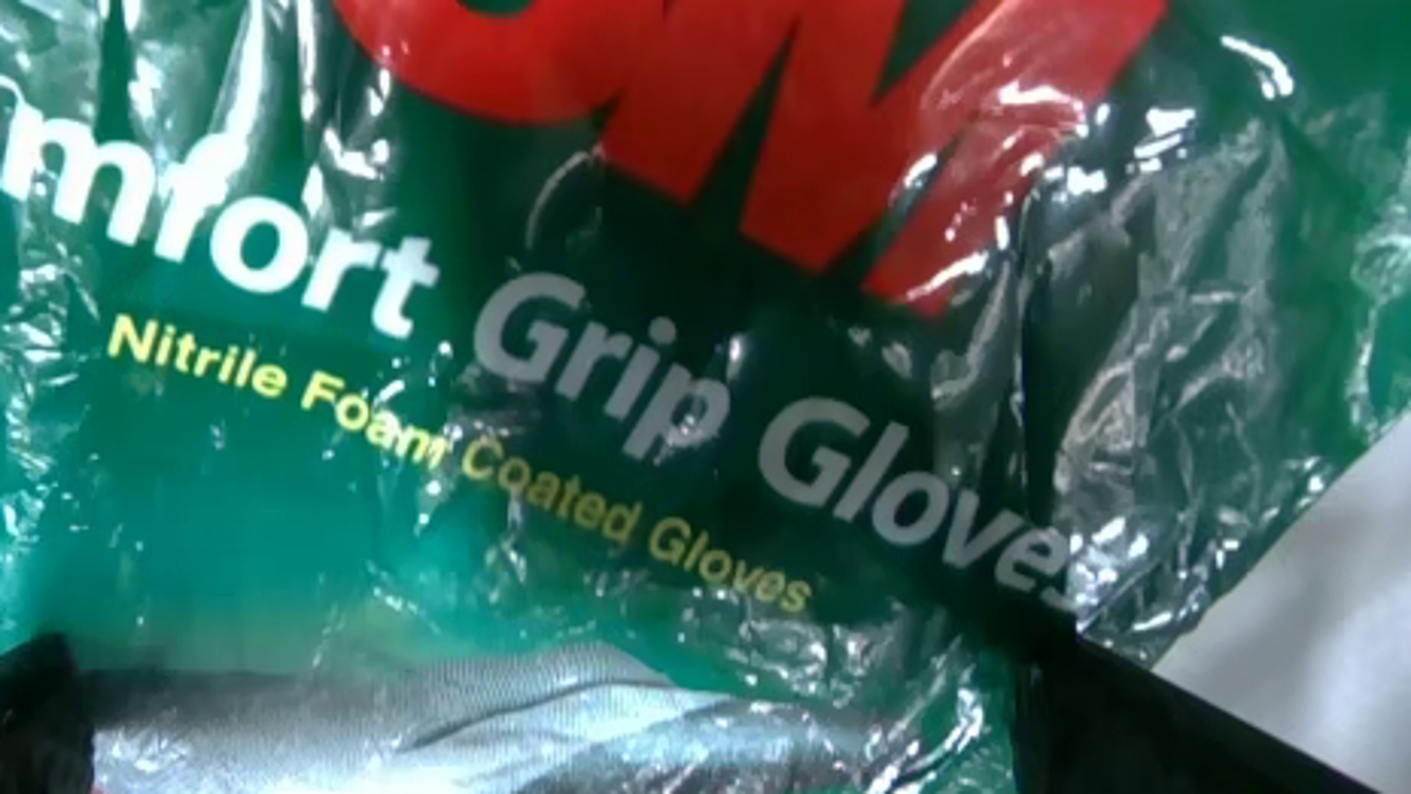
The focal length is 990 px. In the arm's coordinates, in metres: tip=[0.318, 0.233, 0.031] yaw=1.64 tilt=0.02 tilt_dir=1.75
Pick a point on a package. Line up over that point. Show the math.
Package: pixel (554, 275)
Spot straight below the gripper: (558, 693)
Error right in the image ≈ 0.000 m
Error up in the image ≈ 0.041 m
Image right, in the arm's axes = (cos(yaw), sin(yaw)) = (cos(1.64), sin(1.64)) = (-0.069, 0.998)
Image up, in the arm's axes = (-sin(yaw), cos(yaw)) = (-0.998, -0.069)
Move = error right * image right + error up * image up = 0.000 * (-0.069, 0.998) + 0.041 * (-0.998, -0.069) = (-0.041, -0.003) m
Target = tip + move = (0.318, 0.233) + (-0.041, -0.003) = (0.277, 0.230) m
Distance to move = sqrt((-0.041)^2 + (-0.003)^2) = 0.041 m
Already lined up (within 0.02 m)? 0.041 >= 0.02, so no
